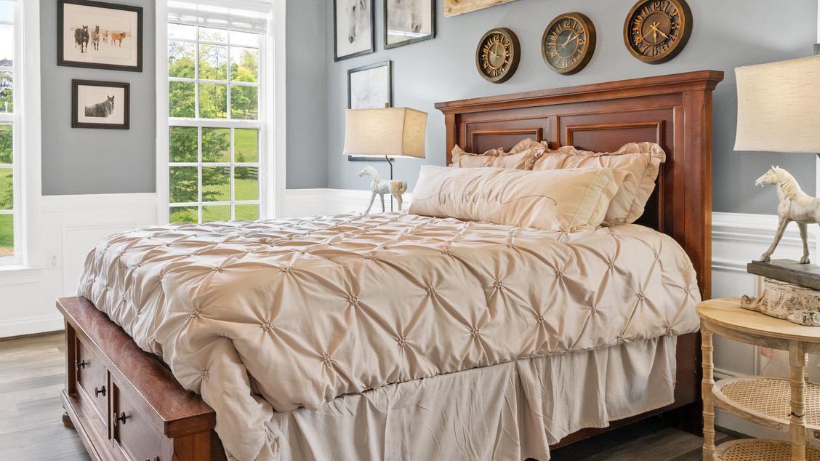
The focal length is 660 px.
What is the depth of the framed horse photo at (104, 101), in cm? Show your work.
Edges: (71, 105), (129, 105)
True span ≈ 39.1 cm
Apparent span = 129 - 71 = 58 px
Distance = focal length * true span / apparent span = 660 * 39.1 / 58 = 444.9 cm
